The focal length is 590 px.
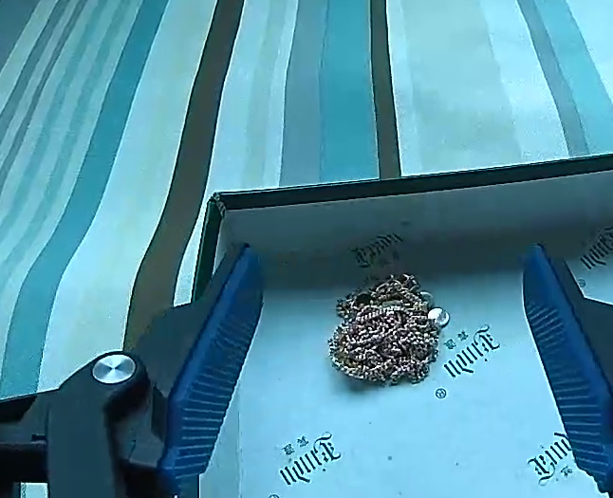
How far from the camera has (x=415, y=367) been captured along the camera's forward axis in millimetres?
175

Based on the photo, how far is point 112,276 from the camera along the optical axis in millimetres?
215

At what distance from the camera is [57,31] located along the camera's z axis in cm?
32.4

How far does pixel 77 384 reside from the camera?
8.3cm

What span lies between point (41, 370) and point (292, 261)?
103 mm

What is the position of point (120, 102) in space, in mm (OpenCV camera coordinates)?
(-97, -71, 284)

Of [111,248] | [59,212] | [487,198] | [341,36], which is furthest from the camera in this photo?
[341,36]

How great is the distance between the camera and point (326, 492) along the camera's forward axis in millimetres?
163

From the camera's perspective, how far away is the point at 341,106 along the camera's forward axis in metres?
0.246

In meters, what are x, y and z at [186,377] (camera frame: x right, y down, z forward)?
(-0.019, 0.021, 0.089)

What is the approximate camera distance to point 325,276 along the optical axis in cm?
19.6

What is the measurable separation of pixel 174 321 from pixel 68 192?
0.181 m

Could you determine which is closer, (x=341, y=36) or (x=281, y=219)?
(x=281, y=219)

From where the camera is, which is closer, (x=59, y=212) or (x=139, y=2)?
(x=59, y=212)

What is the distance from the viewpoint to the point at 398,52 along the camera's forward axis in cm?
25.4

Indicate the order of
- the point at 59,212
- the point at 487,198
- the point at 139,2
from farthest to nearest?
the point at 139,2
the point at 59,212
the point at 487,198

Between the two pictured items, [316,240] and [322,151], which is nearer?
[316,240]

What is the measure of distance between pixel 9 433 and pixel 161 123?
0.211m

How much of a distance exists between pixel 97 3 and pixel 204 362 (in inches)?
12.40

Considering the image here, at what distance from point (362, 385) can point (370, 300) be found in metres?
0.028

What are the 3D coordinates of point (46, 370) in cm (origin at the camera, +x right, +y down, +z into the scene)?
(-9.5, 4.8, 19.6)

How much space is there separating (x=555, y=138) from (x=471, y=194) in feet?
0.220

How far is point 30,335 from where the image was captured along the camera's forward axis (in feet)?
0.669
